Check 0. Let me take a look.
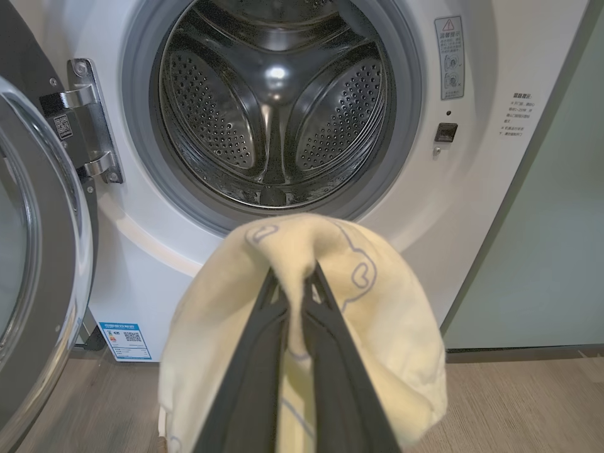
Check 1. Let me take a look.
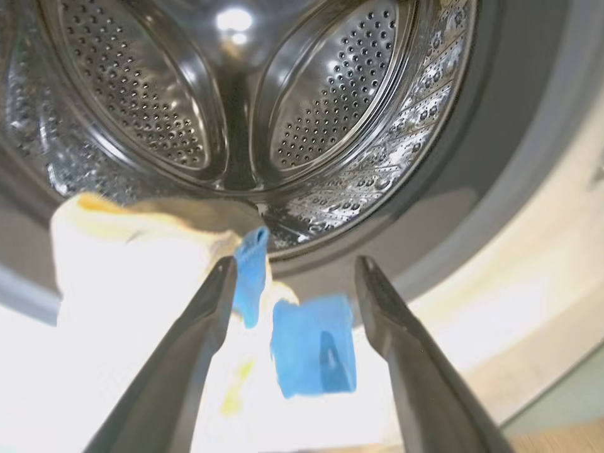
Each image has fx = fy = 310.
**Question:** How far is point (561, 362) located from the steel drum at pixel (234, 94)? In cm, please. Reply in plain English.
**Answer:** I get 50.3 centimeters.

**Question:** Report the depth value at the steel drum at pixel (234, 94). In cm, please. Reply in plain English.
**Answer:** The camera is 44.6 centimeters from the steel drum at pixel (234, 94).

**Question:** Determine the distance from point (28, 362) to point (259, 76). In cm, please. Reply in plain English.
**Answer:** Somewhere around 41.4 centimeters.

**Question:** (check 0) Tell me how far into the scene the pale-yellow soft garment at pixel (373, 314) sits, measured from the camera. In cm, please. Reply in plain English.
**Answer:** It's about 11.8 centimeters away.

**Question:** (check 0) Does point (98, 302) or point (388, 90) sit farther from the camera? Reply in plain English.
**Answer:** Point (98, 302), by depth.

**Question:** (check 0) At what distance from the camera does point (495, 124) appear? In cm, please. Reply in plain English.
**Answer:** Depth: 34.0 centimeters.

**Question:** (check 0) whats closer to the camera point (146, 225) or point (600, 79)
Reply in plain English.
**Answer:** Point (600, 79).

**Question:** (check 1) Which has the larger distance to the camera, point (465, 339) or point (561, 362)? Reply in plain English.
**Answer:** Point (561, 362) is further.

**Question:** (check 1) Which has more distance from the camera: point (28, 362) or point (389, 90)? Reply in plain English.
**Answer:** Point (389, 90) is the more distant one.

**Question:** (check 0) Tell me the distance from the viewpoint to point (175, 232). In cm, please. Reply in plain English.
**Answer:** I'd estimate 43.7 centimeters.

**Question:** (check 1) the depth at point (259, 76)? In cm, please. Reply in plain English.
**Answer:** 43.6 centimeters.

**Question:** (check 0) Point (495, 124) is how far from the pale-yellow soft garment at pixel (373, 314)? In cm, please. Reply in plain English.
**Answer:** About 32.8 centimeters apart.

